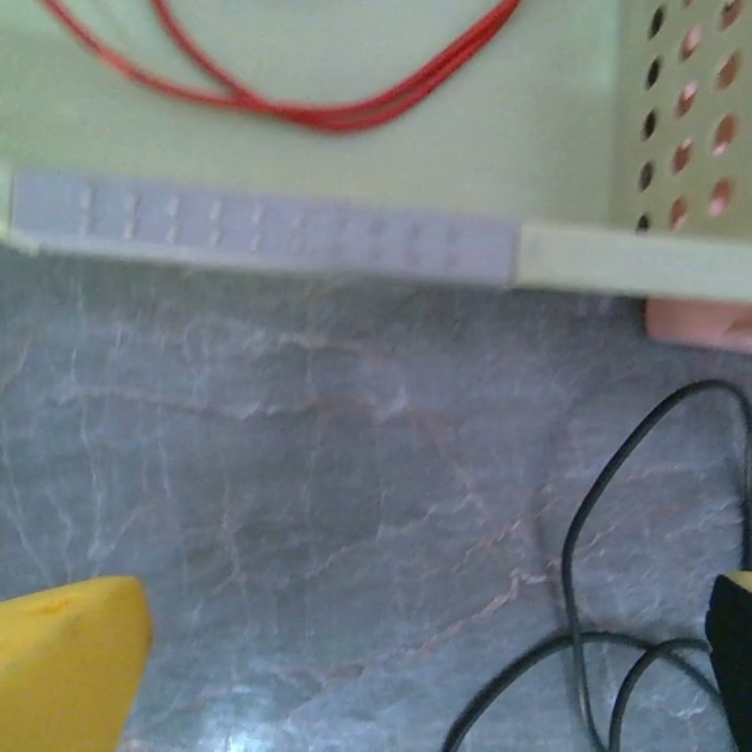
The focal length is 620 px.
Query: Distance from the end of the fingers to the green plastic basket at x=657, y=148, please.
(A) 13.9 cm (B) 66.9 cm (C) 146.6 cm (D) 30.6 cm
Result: A
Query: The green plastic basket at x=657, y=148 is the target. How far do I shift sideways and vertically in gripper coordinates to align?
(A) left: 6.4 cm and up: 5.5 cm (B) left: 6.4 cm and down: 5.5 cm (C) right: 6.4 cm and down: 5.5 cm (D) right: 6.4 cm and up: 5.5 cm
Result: D
